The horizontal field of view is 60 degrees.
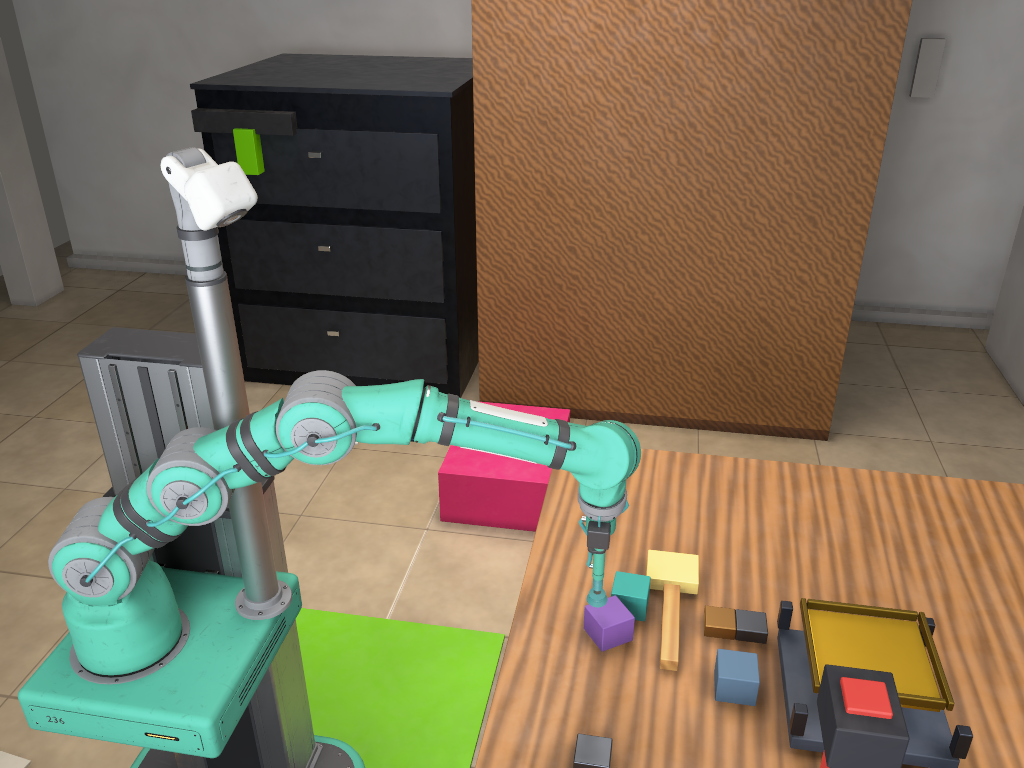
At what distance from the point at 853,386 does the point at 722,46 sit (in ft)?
5.578

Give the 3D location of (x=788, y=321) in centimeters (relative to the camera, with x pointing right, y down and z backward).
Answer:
(102.7, -23.2, -329.2)

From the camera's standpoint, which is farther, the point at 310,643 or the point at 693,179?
the point at 693,179

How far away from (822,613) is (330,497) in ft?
6.963

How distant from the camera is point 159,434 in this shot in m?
1.385

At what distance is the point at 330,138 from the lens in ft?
10.964

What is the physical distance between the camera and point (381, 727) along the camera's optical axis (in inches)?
88.24

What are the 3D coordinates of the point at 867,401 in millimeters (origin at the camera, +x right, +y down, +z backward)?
(1514, 75, -3775)

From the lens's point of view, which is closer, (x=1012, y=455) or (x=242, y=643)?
(x=242, y=643)

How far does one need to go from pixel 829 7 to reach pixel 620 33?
65.8 cm

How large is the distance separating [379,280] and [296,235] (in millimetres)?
374

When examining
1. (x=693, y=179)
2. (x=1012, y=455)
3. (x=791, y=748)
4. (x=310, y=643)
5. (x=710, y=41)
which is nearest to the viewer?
(x=791, y=748)

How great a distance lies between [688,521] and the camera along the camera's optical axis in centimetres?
173.1

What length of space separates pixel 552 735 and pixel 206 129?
284.2 centimetres

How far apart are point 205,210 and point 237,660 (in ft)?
2.226

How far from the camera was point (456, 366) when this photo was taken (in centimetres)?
371.4

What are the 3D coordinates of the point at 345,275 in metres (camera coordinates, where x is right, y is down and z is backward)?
(-0.675, -0.440, -3.595)

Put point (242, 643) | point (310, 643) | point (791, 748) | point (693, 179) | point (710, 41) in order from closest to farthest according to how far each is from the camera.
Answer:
point (791, 748), point (242, 643), point (310, 643), point (710, 41), point (693, 179)

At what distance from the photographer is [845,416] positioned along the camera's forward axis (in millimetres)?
3662

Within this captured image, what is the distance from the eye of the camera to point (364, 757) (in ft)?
7.091

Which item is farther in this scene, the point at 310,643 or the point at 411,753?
the point at 310,643

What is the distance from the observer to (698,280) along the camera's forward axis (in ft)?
10.767

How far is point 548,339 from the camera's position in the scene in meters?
3.503
